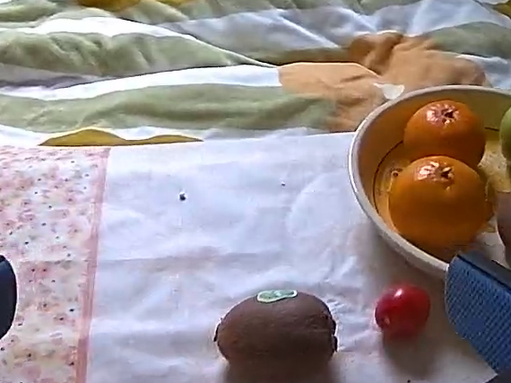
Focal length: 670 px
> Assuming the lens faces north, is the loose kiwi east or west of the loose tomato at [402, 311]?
west
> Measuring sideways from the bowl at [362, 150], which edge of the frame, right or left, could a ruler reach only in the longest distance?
left
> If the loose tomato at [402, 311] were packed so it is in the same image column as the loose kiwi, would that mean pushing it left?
yes
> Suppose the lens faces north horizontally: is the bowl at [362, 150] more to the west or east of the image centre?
east
